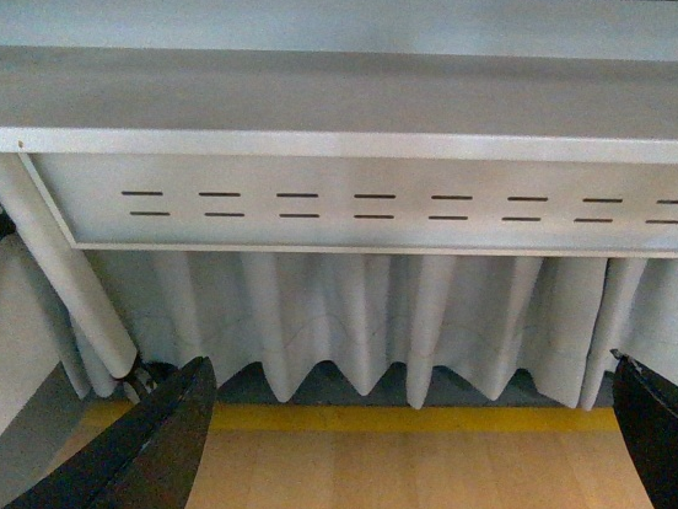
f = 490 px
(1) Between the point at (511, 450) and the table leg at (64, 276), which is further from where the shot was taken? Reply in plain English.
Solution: Of the table leg at (64, 276) and the point at (511, 450), the camera is farther from the point at (511, 450).
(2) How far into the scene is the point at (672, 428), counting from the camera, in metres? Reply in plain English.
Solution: Measured from the camera, the point at (672, 428) is 0.077 m away.
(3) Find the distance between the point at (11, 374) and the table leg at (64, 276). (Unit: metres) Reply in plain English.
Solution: The straight-line distance between the point at (11, 374) and the table leg at (64, 276) is 0.173 m.
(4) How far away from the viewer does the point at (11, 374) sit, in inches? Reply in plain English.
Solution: The estimated depth of the point at (11, 374) from the camera is 25.2 in.
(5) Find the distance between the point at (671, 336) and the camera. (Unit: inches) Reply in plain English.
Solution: The estimated depth of the point at (671, 336) from the camera is 27.7 in.
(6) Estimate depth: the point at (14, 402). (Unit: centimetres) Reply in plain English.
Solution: Looking through the camera, the point at (14, 402) is about 60.7 cm away.
